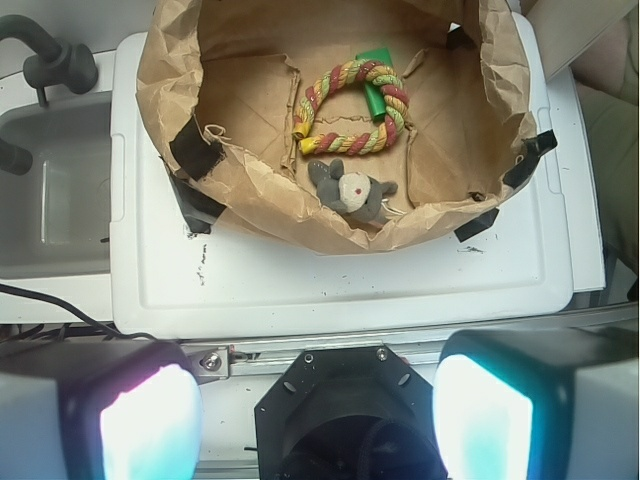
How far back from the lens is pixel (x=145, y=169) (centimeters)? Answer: ~30.0 centimeters
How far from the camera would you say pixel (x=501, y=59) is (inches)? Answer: ~7.6 inches
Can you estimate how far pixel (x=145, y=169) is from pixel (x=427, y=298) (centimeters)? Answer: ~27.9 centimeters
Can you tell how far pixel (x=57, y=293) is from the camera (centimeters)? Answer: ~29.8 centimeters
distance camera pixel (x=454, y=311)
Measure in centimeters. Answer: ~28.3 centimeters
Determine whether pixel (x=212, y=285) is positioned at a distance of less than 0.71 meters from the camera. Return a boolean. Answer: true
